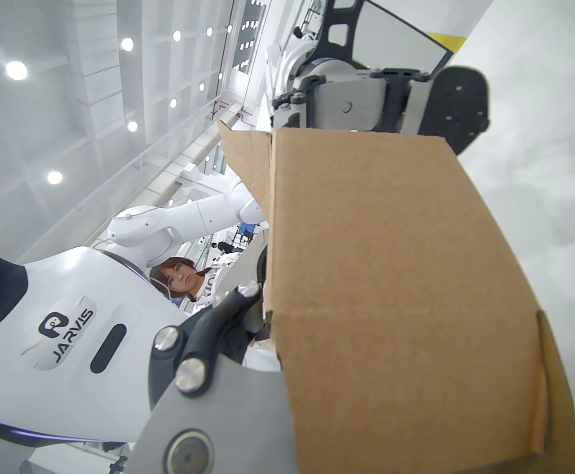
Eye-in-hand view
farther object (the carton @ column 395, row 291 | pixel column 165, row 245): Pixel column 165, row 245.
depth at pixel column 68, row 50: 2.8 meters.
greater camera distance (pixel column 94, row 164, pixel column 133, row 147): Pixel column 133, row 147.
viewer distance to pixel column 425, row 154: 0.1 meters.
sensor-to-pixel column 209, row 14 distance: 4.5 meters.
